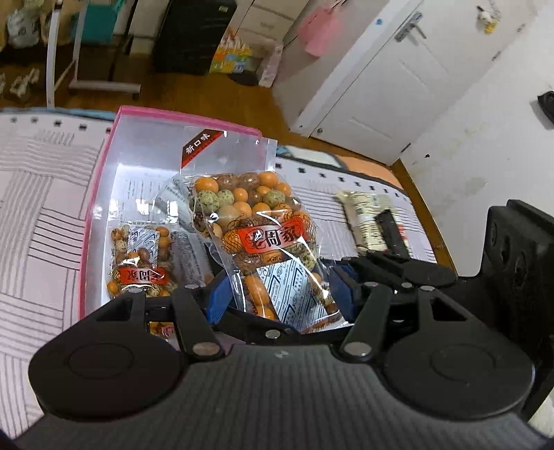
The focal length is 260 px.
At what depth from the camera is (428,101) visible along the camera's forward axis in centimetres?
141.4

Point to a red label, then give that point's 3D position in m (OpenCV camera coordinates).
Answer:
(267, 239), at (-0.009, 0.017, 0.175)

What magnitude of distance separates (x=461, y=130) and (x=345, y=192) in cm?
156.1

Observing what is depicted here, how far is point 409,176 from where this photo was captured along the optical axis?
1827mm

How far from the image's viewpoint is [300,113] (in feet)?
4.55

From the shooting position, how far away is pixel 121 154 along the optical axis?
314 mm

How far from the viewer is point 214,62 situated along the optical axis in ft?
4.50

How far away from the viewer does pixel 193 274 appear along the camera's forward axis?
0.899ft

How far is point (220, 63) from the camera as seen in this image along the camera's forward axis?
1.40 metres

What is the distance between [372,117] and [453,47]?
74.7 cm

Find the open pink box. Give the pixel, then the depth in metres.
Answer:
(100, 180), 0.210 metres

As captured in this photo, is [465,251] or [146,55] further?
[465,251]

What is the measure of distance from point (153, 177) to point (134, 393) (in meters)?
0.36

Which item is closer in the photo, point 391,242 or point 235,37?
point 391,242

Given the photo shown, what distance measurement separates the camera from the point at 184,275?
274 millimetres

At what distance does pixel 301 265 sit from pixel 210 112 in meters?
1.24

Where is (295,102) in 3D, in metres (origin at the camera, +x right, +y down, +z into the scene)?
(0.094, -0.655, 1.422)

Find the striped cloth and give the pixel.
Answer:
[42,208]

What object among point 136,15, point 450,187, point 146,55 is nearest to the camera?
point 136,15

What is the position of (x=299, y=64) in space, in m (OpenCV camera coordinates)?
(0.118, -0.903, 1.384)
